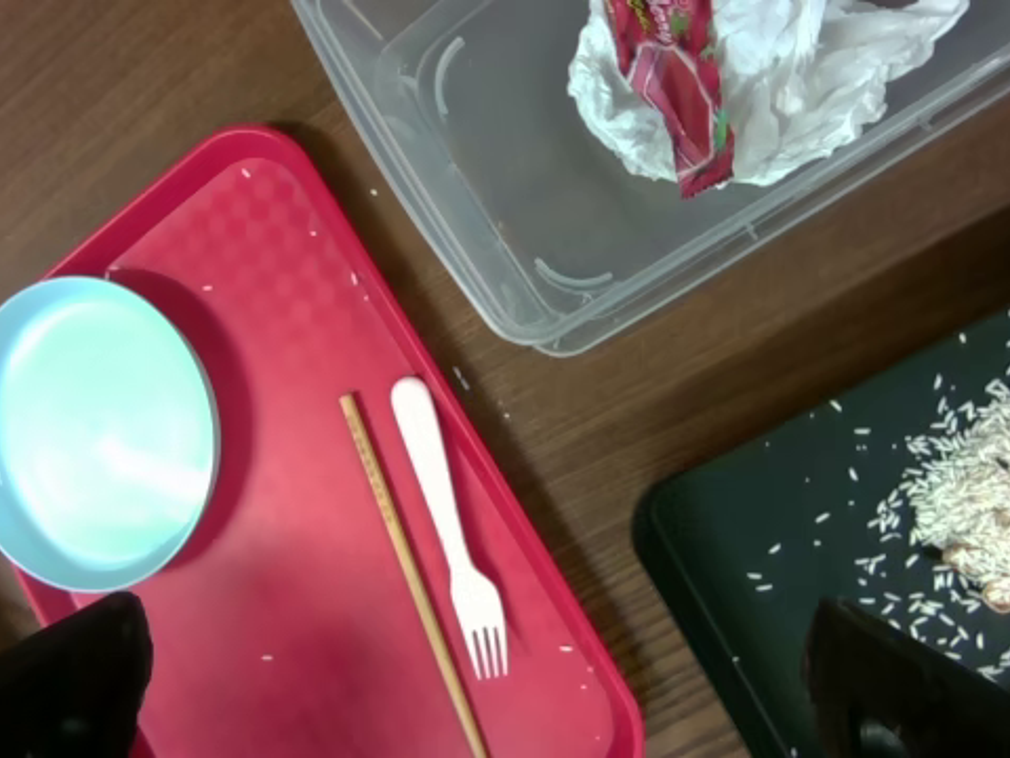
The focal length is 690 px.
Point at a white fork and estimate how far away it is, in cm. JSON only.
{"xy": [478, 611], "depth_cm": 35.7}
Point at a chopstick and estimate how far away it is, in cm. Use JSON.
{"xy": [348, 399], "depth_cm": 37.2}
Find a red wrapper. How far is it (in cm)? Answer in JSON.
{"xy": [661, 53], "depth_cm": 29.5}
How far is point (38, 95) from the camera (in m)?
0.422
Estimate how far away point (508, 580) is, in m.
0.358
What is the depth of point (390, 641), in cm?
37.5
